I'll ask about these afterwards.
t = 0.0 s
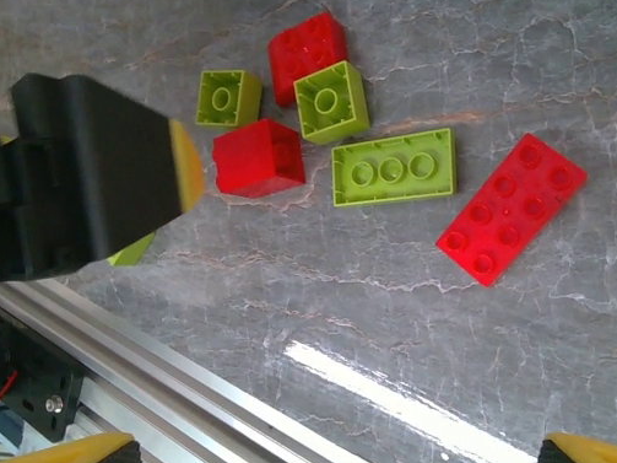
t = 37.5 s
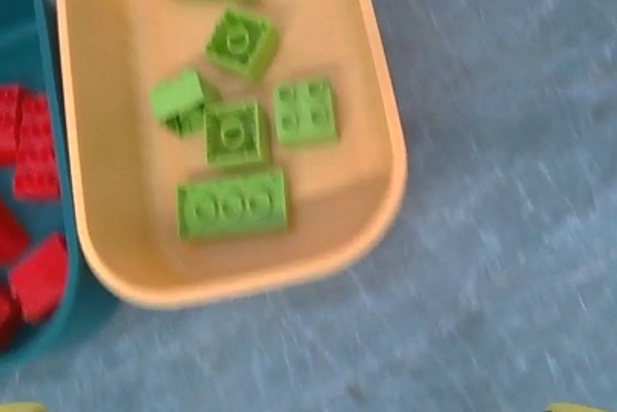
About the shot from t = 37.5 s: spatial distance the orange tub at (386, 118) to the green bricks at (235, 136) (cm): 9.9
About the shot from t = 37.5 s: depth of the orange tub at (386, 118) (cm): 26.6
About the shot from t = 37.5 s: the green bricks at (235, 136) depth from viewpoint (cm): 33.4
